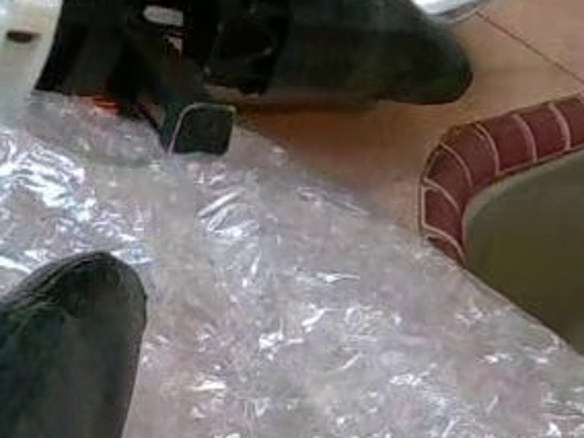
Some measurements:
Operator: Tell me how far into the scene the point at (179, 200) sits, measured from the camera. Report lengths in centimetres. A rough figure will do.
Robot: Approximately 14cm.
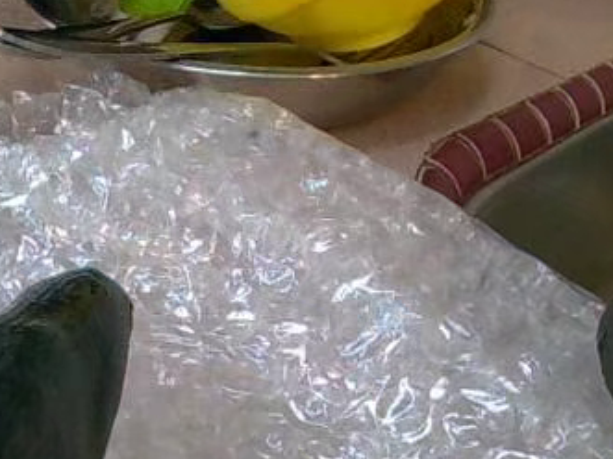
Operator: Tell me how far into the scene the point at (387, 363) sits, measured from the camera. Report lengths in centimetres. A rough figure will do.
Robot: Approximately 11cm.
